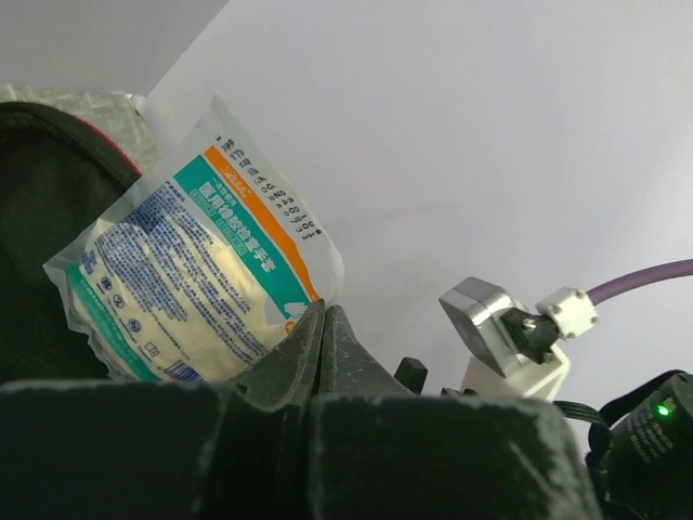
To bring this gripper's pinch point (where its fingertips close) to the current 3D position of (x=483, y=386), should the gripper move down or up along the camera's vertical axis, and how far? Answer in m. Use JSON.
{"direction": "down", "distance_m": 0.046}

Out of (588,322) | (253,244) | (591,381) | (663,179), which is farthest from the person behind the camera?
(591,381)

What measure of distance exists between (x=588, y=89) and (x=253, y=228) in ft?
1.526

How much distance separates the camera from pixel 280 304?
150mm

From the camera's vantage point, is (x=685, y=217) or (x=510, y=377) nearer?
(x=510, y=377)

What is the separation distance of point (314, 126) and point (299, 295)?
477 mm

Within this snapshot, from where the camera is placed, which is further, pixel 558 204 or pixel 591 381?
pixel 591 381

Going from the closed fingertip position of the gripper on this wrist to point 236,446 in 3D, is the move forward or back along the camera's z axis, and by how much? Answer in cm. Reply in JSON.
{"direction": "back", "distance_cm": 10.9}

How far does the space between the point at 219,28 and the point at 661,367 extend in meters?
0.729

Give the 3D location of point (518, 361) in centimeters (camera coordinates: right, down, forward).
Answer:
(8.2, 4.6, 19.9)

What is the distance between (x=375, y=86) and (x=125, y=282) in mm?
466

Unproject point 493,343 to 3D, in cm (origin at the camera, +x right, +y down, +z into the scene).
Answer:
(6.9, 3.8, 19.7)

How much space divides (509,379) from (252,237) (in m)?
0.138

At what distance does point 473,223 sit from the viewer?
1.766ft

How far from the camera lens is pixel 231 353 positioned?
153 mm

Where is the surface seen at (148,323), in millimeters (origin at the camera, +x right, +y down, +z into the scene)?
(-71, 22, 152)

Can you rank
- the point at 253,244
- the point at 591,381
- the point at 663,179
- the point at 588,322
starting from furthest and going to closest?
the point at 591,381 > the point at 663,179 > the point at 588,322 > the point at 253,244

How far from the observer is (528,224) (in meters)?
0.515

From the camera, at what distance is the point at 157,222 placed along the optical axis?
14.9 cm

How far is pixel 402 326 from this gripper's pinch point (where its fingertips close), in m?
0.476

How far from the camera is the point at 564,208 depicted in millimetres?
496

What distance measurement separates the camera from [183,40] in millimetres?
602

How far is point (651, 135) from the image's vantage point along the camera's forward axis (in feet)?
1.471

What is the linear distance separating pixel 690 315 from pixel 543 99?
0.300 m

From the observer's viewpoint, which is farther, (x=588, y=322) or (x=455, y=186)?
(x=455, y=186)

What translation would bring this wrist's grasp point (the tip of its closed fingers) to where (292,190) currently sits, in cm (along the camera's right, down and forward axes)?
(-1.2, -4.2, -0.6)

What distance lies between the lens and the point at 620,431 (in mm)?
204
